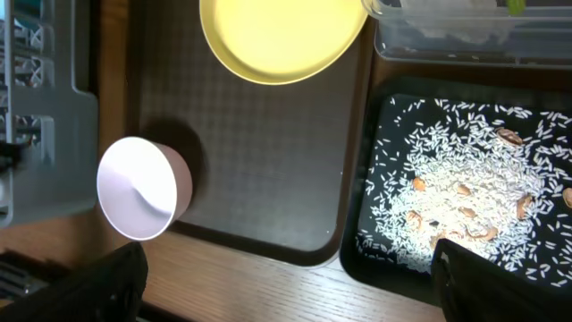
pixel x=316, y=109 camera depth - 30.1 cm
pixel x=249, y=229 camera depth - 33.7 cm
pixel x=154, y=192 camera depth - 36.9 cm
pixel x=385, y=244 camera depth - 28.7 cm
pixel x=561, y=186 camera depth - 23.8 cm
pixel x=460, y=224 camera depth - 26.3 cm
